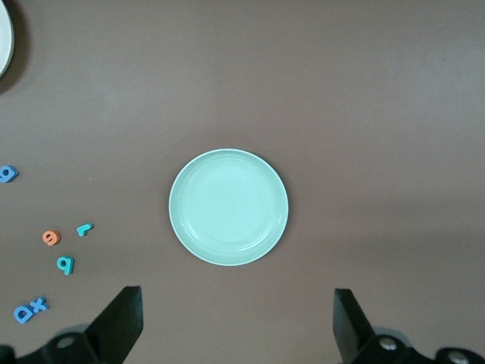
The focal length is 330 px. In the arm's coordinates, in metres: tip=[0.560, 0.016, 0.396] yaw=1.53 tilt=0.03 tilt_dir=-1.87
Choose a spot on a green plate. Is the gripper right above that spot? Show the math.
Green plate: at (229, 207)
Spot straight below the gripper: (261, 187)
Gap right in the picture ≈ -0.057 m
Gap up in the picture ≈ -0.034 m
Picture right, in the arm's axes = (cos(yaw), sin(yaw)) = (cos(1.53), sin(1.53)) = (0.041, 0.999)
Picture up, in the arm's axes = (-sin(yaw), cos(yaw)) = (-0.999, 0.041)
Move = gap right × picture right + gap up × picture up = -0.057 × (0.041, 0.999) + (-0.034) × (-0.999, 0.041) = (0.032, -0.058) m
Target = tip + move = (0.560, 0.016) + (0.032, -0.058) = (0.592, -0.042) m
Length of the move = √(0.032² + (-0.058)²) = 0.066 m
Lined up (within 0.02 m)? 0.066 ≥ 0.02, so no
